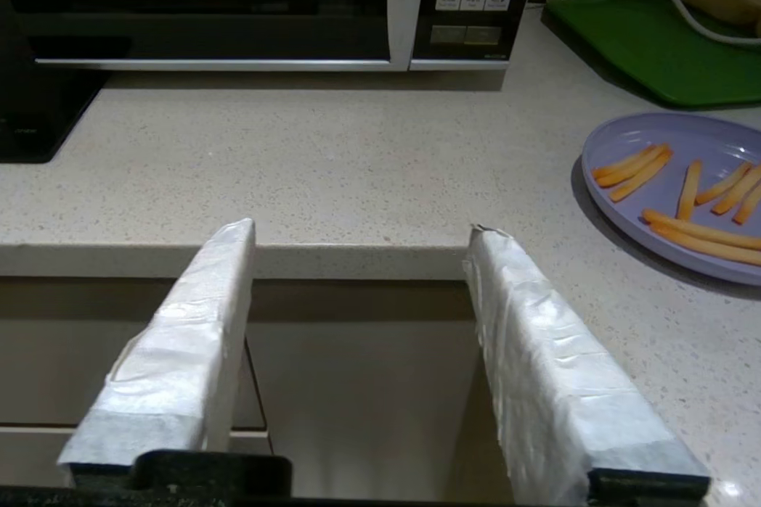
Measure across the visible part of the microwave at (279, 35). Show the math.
Physical span ≈ 47.7 cm
Edges: (25, 35), (515, 35)
Apparent span = 515 − 25 = 490 px
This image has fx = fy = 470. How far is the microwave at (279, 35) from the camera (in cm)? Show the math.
Distance = focal length × physical span / apparent span = 470 × 47.7 / 490 = 45.8 cm
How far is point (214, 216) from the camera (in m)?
0.351
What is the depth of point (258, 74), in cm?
49.7
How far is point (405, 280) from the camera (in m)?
0.361
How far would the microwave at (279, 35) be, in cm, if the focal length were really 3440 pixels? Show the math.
Distance = focal length × physical span / apparent span = 3440 × 47.7 / 490 = 334.9 cm
